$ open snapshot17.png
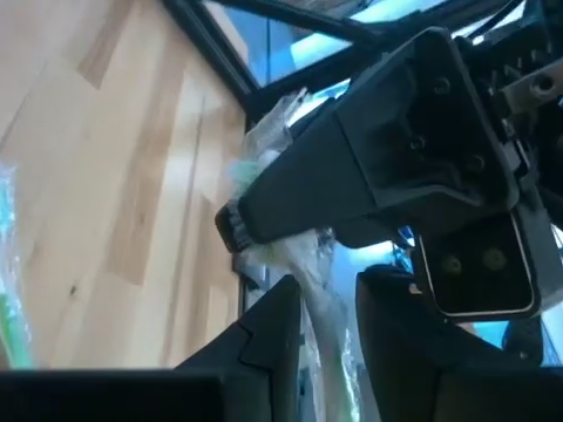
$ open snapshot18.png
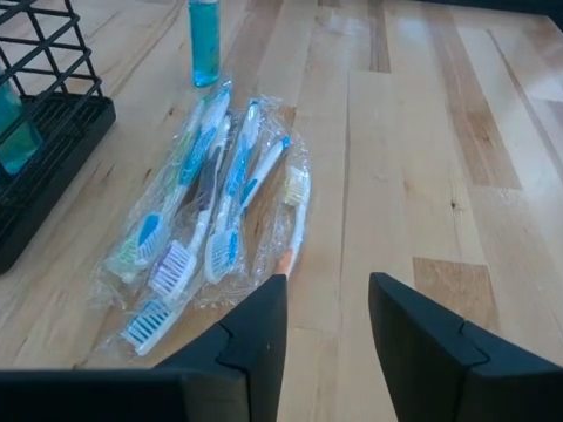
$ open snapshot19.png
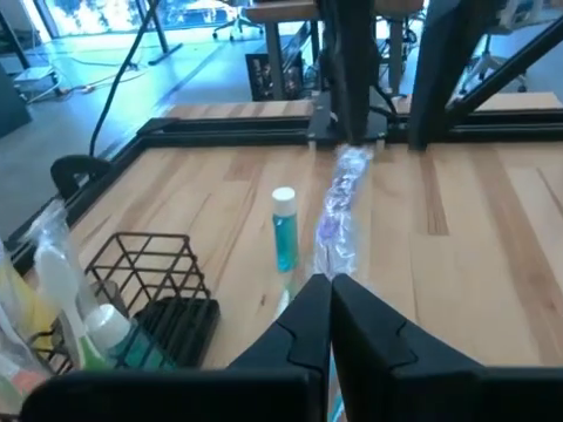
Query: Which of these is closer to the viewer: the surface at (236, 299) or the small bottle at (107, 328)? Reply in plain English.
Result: Of the surface at (236, 299) and the small bottle at (107, 328), the lower depth value goes to the small bottle at (107, 328).
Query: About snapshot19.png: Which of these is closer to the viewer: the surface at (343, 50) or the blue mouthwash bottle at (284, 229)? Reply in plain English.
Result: For the surface at (343, 50) versus the blue mouthwash bottle at (284, 229), closer to the camera is the surface at (343, 50).
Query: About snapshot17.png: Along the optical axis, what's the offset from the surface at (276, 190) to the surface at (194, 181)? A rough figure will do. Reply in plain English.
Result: The difference in camera distance, the surface at (194, 181) minus the surface at (276, 190), is 0.33 m.
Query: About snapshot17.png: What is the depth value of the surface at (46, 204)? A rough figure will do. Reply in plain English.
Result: The camera sees the surface at (46, 204) at a depth of 0.26 m.
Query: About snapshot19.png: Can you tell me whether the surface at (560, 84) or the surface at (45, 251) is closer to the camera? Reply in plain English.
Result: Comparing how far the surface at (560, 84) and the surface at (45, 251) are from the camera, the nearer is the surface at (45, 251).
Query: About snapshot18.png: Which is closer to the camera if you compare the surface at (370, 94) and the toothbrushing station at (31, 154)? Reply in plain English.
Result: Checking the surface at (370, 94) against the toothbrushing station at (31, 154), the one with less depth is the toothbrushing station at (31, 154).
